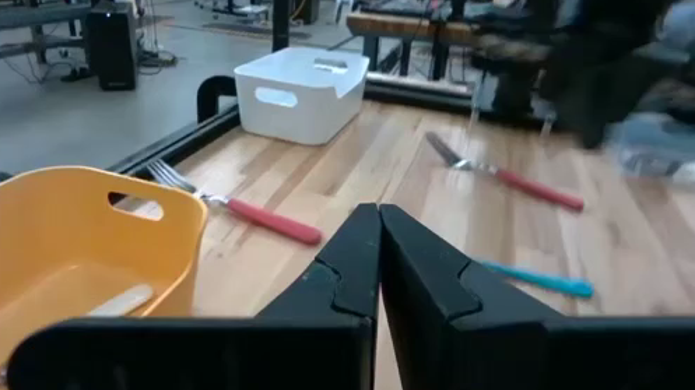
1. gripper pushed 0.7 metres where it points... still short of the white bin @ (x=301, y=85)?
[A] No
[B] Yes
[A] No
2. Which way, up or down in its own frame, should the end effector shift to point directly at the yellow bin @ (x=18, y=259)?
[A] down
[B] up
[A] down
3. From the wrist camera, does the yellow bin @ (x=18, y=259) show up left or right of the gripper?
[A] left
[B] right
[A] left
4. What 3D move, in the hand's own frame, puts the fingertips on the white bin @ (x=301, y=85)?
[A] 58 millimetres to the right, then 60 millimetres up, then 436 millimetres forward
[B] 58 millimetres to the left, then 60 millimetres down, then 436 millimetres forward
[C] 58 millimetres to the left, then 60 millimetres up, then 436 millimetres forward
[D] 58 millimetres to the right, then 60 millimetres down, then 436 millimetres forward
[B] 58 millimetres to the left, then 60 millimetres down, then 436 millimetres forward
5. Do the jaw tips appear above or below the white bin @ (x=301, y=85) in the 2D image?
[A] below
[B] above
[A] below
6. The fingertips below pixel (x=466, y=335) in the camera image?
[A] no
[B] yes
[A] no
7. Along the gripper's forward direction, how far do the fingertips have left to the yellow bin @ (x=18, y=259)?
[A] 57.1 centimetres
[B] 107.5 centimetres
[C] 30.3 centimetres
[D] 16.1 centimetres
[D] 16.1 centimetres
